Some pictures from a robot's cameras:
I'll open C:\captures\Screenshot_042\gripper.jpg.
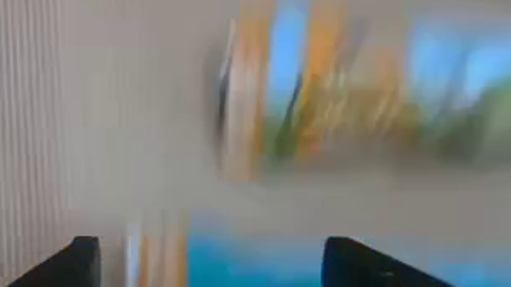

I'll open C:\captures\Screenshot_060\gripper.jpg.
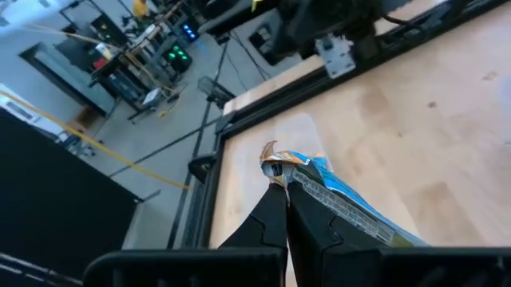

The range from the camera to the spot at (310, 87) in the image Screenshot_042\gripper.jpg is 5.7 inches.
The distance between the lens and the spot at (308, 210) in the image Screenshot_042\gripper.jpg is 5.8 inches.
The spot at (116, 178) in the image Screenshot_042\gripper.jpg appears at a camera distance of 5.1 inches.
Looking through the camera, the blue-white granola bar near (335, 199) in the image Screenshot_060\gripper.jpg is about 4.7 inches away.
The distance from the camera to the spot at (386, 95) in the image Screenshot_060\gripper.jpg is 17.0 inches.
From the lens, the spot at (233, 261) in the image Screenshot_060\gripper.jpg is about 1.4 inches away.
